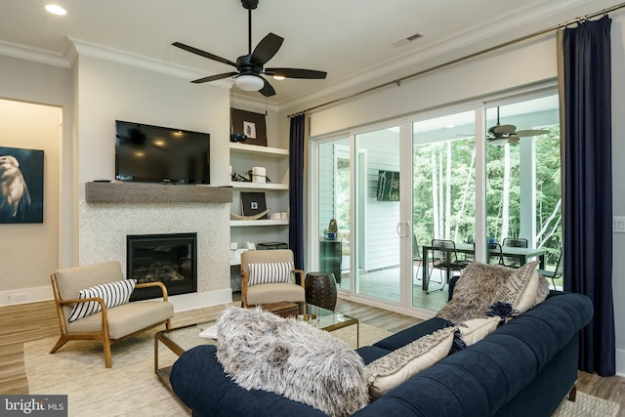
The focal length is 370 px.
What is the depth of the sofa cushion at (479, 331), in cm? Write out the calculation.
Edges: (460, 336), (500, 318)
True size: about 19.9 cm
Size in pixels = sqrt((500 - 460)^2 + (336 - 318)^2) = 44 px
Depth = focal length * true size / size in pixels = 370 * 19.9 / 44 = 167.3 cm
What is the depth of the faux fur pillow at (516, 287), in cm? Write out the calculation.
Edges: (536, 261), (506, 303)
True size: about 30.8 cm
Size in pixels = sqrt((536 - 506)^2 + (303 - 261)^2) = 52 px
Depth = focal length * true size / size in pixels = 370 * 30.8 / 52 = 219.2 cm
